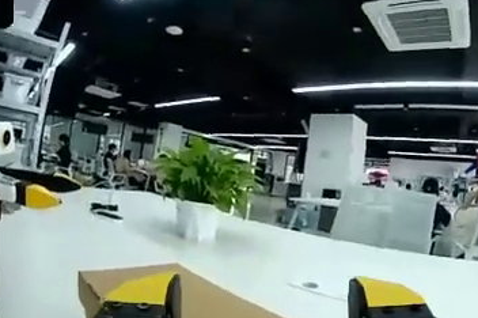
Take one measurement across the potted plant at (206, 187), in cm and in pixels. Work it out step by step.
Physical size ≈ 26.3 cm
Edge pixels: (176, 198), (252, 172)
Size in the image = √((252 - 176)² + (198 - 172)²) = 80 px
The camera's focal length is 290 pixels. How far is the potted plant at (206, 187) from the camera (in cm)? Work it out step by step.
Depth = focal length × physical size / size in the image = 290 × 26.3 / 80 = 95.3 cm
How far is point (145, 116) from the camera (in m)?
5.56
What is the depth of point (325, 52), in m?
3.41
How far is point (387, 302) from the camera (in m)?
0.08
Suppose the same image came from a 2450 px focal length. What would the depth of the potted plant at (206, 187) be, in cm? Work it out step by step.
Depth = focal length × physical size / size in the image = 2450 × 26.3 / 80 = 805.4 cm
